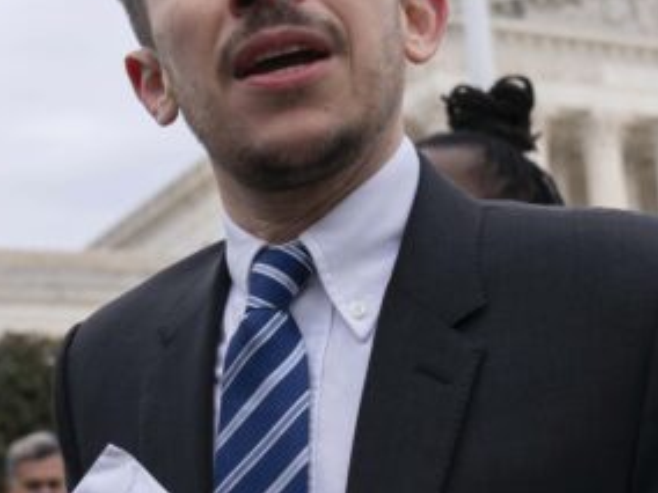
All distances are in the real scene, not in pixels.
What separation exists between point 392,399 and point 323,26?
1.42 ft

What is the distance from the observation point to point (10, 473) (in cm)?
891

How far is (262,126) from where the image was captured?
1.93 m

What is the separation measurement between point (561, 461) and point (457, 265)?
0.30m

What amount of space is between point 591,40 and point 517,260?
5022cm

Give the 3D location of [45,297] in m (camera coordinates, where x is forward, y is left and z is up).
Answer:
(50.34, 8.60, -1.54)

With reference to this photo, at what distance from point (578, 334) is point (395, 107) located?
1.29ft

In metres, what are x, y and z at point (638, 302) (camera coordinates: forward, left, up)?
(1.83, -0.34, -0.06)

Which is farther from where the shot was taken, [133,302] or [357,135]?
[133,302]

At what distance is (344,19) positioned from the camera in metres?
1.94

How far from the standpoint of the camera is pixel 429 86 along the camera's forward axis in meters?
47.0

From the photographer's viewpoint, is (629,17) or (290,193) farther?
(629,17)

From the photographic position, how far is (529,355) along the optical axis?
1.86 meters

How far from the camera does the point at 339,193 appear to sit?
2.04 meters

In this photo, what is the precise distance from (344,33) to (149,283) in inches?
27.6

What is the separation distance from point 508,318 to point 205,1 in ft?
1.67

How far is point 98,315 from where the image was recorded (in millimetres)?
2486

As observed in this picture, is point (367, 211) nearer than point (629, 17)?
Yes

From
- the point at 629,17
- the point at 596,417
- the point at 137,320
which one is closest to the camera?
the point at 596,417

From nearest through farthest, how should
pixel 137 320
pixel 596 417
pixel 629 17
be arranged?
pixel 596 417 → pixel 137 320 → pixel 629 17

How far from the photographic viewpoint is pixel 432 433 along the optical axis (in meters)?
1.81

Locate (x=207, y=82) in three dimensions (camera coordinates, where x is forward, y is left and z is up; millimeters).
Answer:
(1954, 143, 193)

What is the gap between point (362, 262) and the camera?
2022mm
